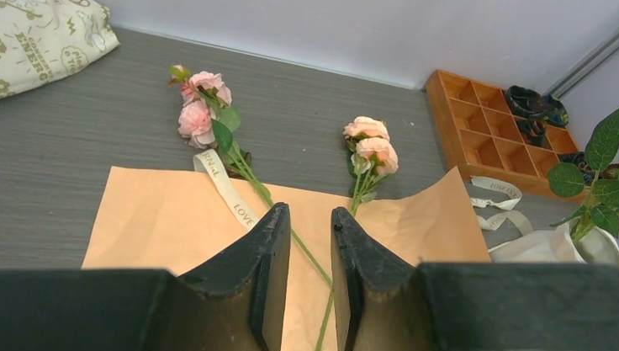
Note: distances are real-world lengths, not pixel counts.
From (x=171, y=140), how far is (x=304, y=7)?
335 millimetres

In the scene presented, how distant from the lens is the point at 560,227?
0.341 metres

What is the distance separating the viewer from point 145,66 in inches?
23.08

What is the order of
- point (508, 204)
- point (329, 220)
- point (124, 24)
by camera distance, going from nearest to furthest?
1. point (329, 220)
2. point (124, 24)
3. point (508, 204)

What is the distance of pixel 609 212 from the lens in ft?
0.985

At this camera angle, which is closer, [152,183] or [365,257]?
[365,257]

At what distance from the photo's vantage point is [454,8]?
67.2 centimetres

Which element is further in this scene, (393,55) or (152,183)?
(393,55)

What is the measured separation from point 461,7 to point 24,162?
0.735 meters

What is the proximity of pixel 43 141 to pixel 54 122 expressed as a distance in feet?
0.109

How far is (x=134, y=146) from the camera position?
50.3 cm

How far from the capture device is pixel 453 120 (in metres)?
0.706

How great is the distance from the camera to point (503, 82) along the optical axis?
84.5 cm

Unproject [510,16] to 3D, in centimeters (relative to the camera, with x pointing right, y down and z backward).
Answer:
(39.3, -31.1, -69.5)

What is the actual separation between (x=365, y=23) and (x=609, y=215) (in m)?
0.517

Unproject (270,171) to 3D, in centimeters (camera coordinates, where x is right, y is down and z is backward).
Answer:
(-5.9, -0.6, -55.4)

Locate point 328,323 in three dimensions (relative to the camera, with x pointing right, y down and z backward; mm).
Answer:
(24, 184, -453)

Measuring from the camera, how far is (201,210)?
1.567 ft

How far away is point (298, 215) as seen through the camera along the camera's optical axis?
52.4cm

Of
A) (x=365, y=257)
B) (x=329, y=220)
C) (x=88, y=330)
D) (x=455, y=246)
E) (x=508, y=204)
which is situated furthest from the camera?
(x=508, y=204)

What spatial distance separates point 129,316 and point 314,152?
0.576 m

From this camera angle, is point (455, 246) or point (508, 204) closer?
point (455, 246)

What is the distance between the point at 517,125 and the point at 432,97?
7.53 inches
